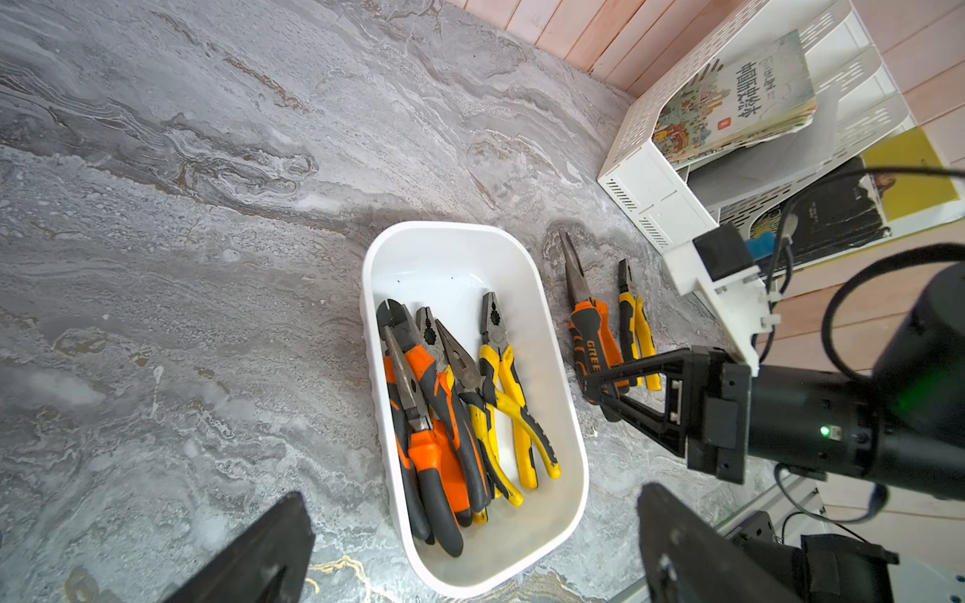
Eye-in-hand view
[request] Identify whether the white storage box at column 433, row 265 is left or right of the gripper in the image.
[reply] left
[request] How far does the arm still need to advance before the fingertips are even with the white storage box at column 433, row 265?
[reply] ~0.241 meters
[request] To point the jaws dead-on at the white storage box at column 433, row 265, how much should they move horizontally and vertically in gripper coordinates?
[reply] 0.038 meters to the left, then 0.023 meters down
